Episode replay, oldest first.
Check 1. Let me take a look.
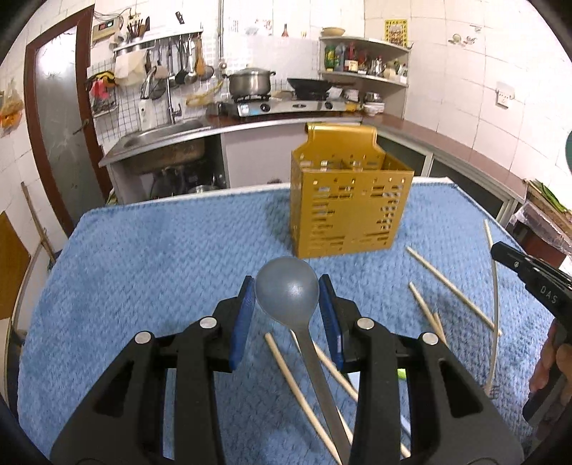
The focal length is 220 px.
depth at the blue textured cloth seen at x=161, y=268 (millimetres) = 281
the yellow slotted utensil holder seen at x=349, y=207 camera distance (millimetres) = 263
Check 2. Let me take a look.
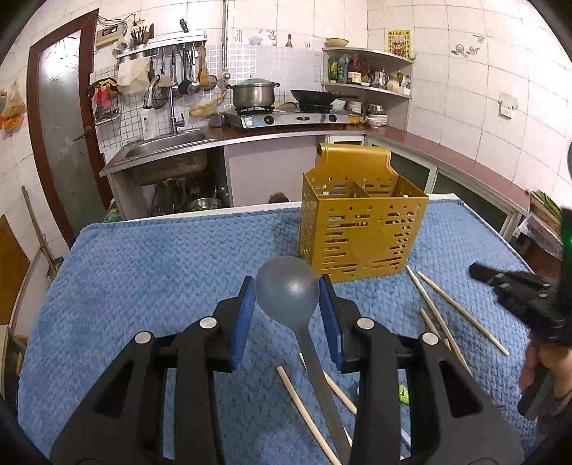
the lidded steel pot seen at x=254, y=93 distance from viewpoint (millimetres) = 1044
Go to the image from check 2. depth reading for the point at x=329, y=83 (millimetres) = 1521
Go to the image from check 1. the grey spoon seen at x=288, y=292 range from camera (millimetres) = 113
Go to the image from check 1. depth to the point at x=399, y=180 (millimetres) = 248
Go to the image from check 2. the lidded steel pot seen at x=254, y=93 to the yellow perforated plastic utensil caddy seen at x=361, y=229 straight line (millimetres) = 1119
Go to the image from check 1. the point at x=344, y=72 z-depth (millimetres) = 1381
